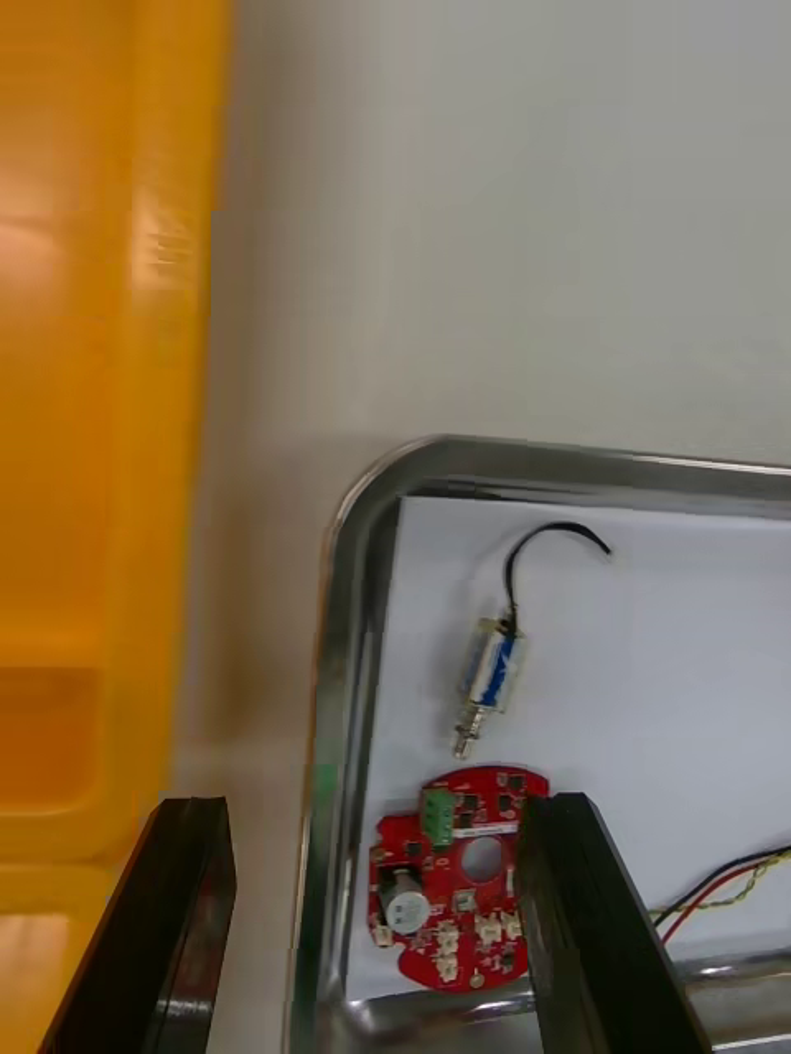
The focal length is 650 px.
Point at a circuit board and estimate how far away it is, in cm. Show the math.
Location: (449, 883)
Endpoints: (439, 988), (465, 769)
Span in pixels = sqrt((465 - 439)^2 + (988 - 769)^2) = 221 px
Real span: about 8.7 cm
Distance from the camera = focal length * real span / span in pixels = 650 * 8.7 / 221 = 25.6 cm
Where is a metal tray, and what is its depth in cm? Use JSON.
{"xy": [737, 1000], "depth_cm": 29.1}
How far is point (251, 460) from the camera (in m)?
0.212
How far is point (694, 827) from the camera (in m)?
0.284
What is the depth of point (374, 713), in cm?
23.7
